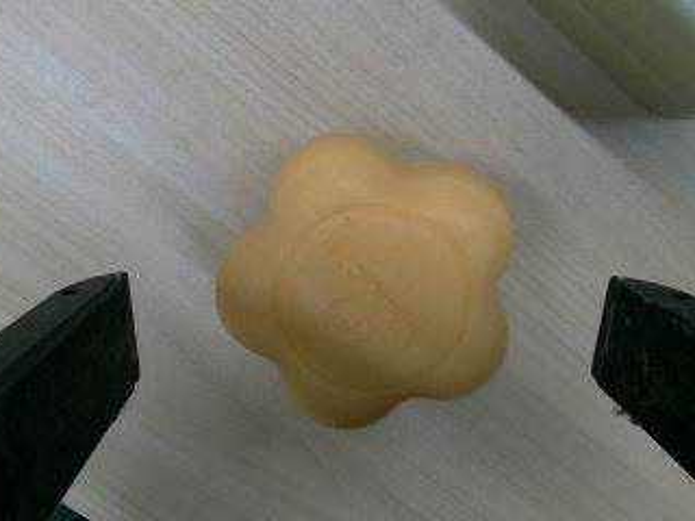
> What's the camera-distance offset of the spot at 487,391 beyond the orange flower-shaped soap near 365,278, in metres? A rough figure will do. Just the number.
0.05
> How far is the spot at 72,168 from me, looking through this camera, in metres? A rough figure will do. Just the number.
0.12
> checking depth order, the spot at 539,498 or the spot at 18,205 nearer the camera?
spot at 18,205
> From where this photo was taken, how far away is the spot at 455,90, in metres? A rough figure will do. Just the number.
0.12
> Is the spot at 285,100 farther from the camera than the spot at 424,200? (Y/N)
Y
